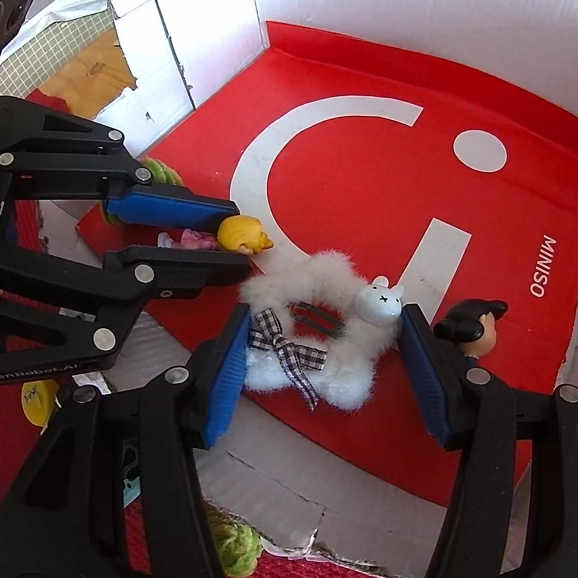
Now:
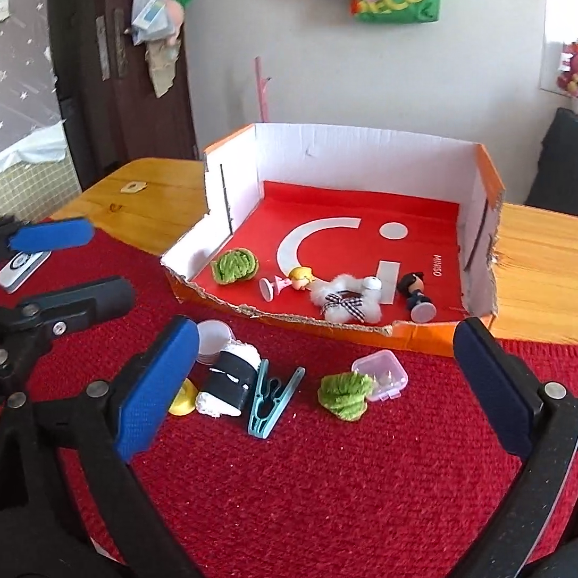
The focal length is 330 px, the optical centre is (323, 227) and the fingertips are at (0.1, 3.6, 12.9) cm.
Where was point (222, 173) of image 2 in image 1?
[161, 13]
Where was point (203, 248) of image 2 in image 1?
[128, 138]
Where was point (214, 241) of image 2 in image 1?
[155, 126]
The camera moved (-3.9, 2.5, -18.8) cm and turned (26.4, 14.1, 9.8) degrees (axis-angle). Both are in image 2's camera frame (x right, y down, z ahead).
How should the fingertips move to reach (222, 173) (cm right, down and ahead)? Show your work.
In image 1: (161, 13)
Lens distortion: too large to triangulate
Depth ~ 34.4 cm
Right of the camera ~ -11.0 cm
Down from the camera ~ -5.9 cm
Offset = (right, down, depth) - fingertips = (-11.0, -5.9, 34.4) - (0.1, 3.6, 12.9) = (-11.1, -9.5, 21.5) cm
Is that point where the fingertips would close? no
